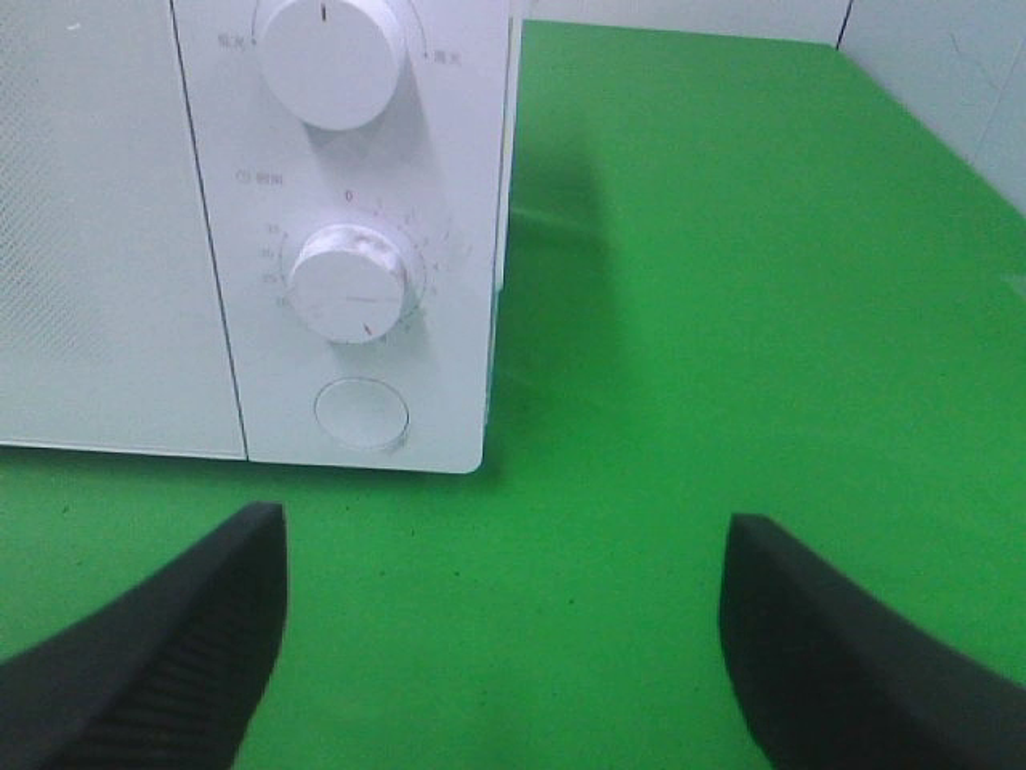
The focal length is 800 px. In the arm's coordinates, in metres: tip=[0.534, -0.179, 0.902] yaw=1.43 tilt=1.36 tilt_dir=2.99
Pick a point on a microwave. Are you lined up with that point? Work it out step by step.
Microwave: at (254, 191)
Going straight down, the gripper lands: below the image
Error right in the image ≈ -0.079 m
Error up in the image ≈ 0.158 m
Image right, in the arm's axes = (cos(yaw), sin(yaw)) = (cos(1.43), sin(1.43)) = (0.140, 0.990)
Image up, in the arm's axes = (-sin(yaw), cos(yaw)) = (-0.990, 0.140)
Move = error right × image right + error up × image up = -0.079 × (0.140, 0.990) + 0.158 × (-0.990, 0.140) = (-0.167, -0.056) m
Target = tip + move = (0.534, -0.179) + (-0.167, -0.056) = (0.367, -0.235) m
Distance to move = √((-0.167)² + (-0.056)²) = 0.176 m
Lined up (within 0.02 m)? 0.176 ≥ 0.02, so no
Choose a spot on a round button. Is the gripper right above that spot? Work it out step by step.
Round button: at (361, 413)
Going straight down, the gripper lands: below the image
Error right in the image ≈ -0.047 m
Error up in the image ≈ 0.161 m
Image right, in the arm's axes = (cos(yaw), sin(yaw)) = (cos(1.43), sin(1.43)) = (0.140, 0.990)
Image up, in the arm's axes = (-sin(yaw), cos(yaw)) = (-0.990, 0.140)
Move = error right × image right + error up × image up = -0.047 × (0.140, 0.990) + 0.161 × (-0.990, 0.140) = (-0.166, -0.024) m
Target = tip + move = (0.534, -0.179) + (-0.166, -0.024) = (0.368, -0.203) m
Distance to move = √((-0.166)² + (-0.024)²) = 0.168 m
Lined up (within 0.02 m)? 0.168 ≥ 0.02, so no
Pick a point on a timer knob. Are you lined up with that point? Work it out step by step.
Timer knob: at (332, 55)
Going straight down, the gripper lands: below the image
Error right in the image ≈ -0.049 m
Error up in the image ≈ 0.139 m
Image right, in the arm's axes = (cos(yaw), sin(yaw)) = (cos(1.43), sin(1.43)) = (0.140, 0.990)
Image up, in the arm's axes = (-sin(yaw), cos(yaw)) = (-0.990, 0.140)
Move = error right × image right + error up × image up = -0.049 × (0.140, 0.990) + 0.139 × (-0.990, 0.140) = (-0.144, -0.029) m
Target = tip + move = (0.534, -0.179) + (-0.144, -0.029) = (0.390, -0.208) m
Distance to move = √((-0.144)² + (-0.029)²) = 0.147 m
Lined up (within 0.02 m)? 0.147 ≥ 0.02, so no
